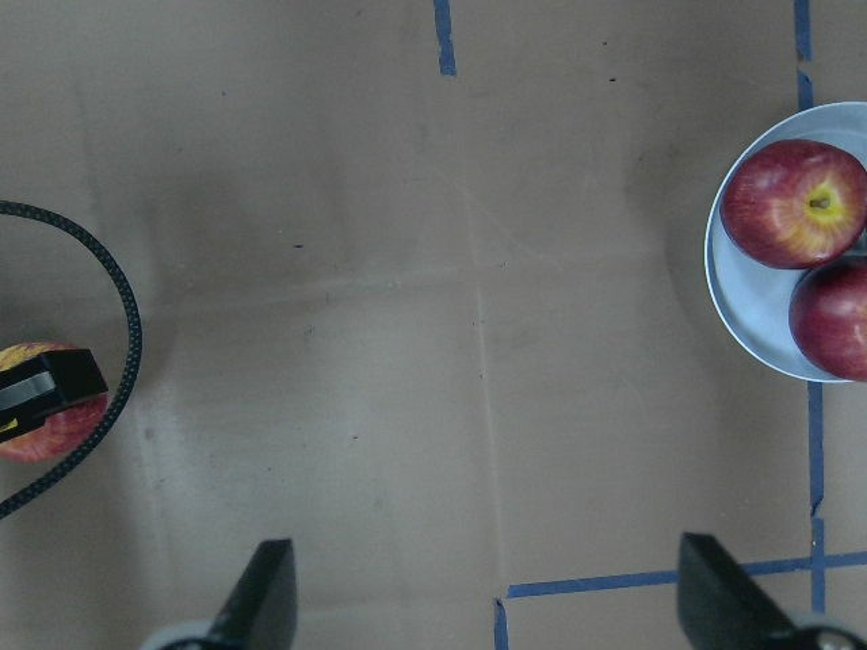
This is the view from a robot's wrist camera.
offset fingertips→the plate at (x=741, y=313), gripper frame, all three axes 195 mm right, 39 mm up and 278 mm forward to reach the plate at (x=741, y=313).
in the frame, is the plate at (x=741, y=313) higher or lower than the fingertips In the frame, the plate at (x=741, y=313) appears higher than the fingertips.
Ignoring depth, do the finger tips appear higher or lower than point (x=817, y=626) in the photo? In the photo, the finger tips appear higher than point (x=817, y=626).
